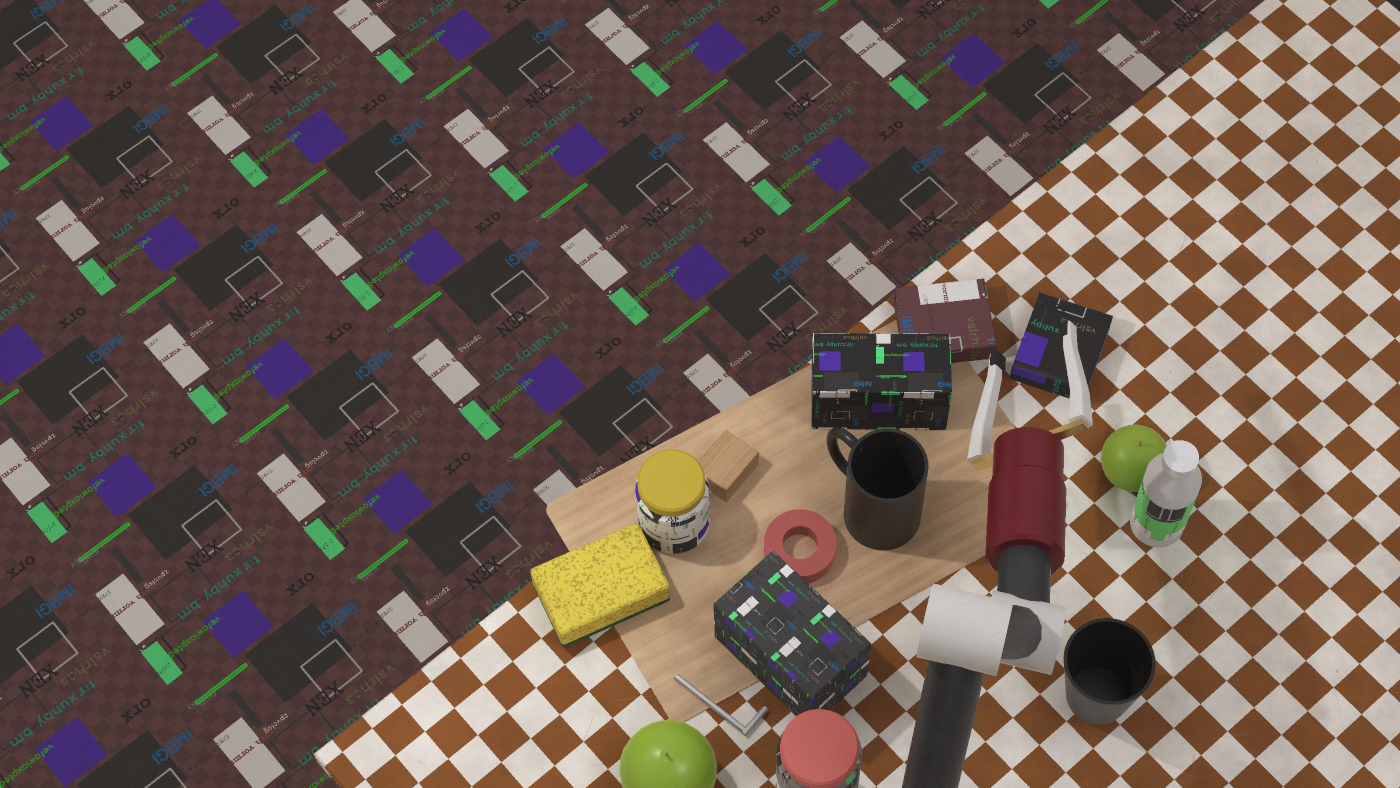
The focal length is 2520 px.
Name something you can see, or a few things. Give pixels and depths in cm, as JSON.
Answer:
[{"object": "mug", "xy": [882, 476], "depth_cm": 226.7}]

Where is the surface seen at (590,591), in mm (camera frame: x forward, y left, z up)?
(2200, 96, -173)

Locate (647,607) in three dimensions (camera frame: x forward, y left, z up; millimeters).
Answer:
(2221, 46, -188)

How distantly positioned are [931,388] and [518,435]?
112.5 cm

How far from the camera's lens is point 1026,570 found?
2.000 m

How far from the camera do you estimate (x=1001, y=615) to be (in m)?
1.796

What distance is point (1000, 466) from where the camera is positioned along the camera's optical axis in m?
2.069

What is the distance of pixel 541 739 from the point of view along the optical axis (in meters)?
2.180

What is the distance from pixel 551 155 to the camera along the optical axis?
11.328 ft

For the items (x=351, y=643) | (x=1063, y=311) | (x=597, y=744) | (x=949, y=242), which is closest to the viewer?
(x=597, y=744)

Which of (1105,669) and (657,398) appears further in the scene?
(657,398)

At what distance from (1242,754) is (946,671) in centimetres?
45.8

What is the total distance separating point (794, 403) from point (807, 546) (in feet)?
0.468

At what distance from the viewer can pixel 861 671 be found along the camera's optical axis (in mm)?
2170

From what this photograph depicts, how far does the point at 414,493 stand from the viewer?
323.3 cm

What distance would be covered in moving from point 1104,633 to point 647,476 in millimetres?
414

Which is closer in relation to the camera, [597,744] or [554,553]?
[597,744]

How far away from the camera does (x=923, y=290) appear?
233.4 cm
